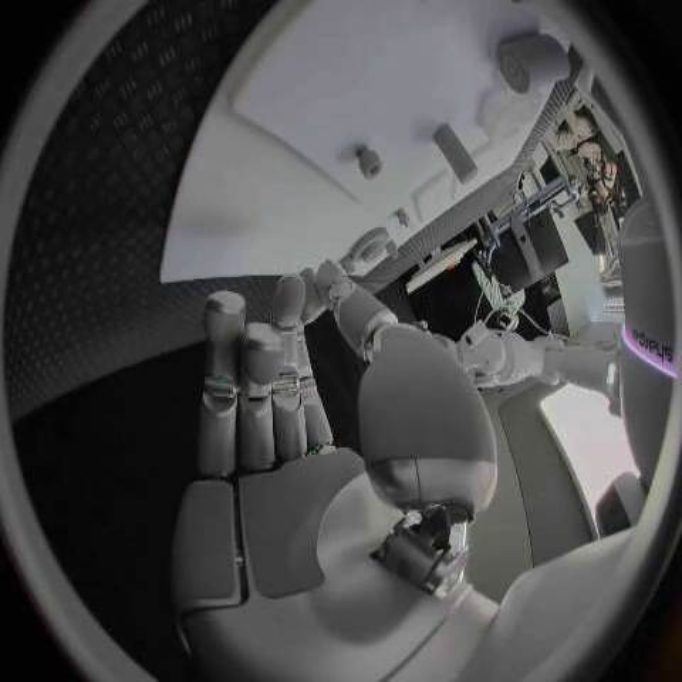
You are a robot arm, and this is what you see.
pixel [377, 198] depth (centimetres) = 15.7
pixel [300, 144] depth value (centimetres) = 7.2
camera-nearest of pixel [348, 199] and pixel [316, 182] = pixel [316, 182]
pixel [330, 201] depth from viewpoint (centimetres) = 14.5
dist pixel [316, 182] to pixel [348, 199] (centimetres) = 4.7
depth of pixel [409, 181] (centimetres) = 15.9
